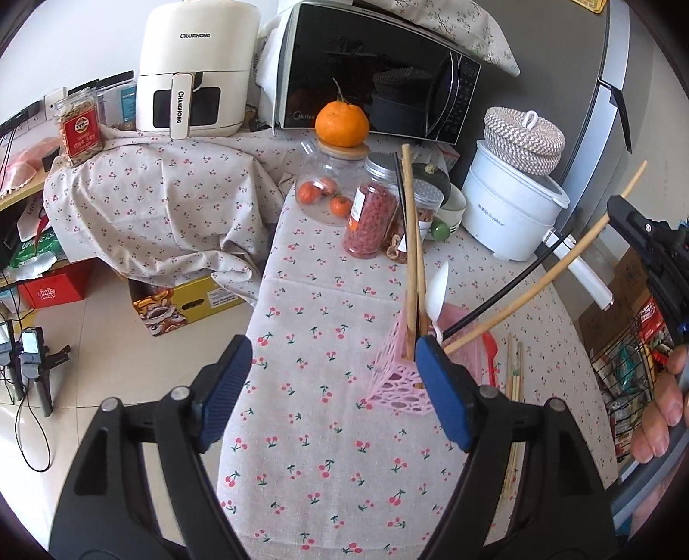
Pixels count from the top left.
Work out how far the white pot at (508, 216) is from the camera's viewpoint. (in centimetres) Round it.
40 centimetres

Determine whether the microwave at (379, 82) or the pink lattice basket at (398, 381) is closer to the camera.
the pink lattice basket

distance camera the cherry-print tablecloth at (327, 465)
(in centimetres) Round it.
19 centimetres

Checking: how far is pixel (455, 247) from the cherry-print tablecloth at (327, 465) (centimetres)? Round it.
42 centimetres

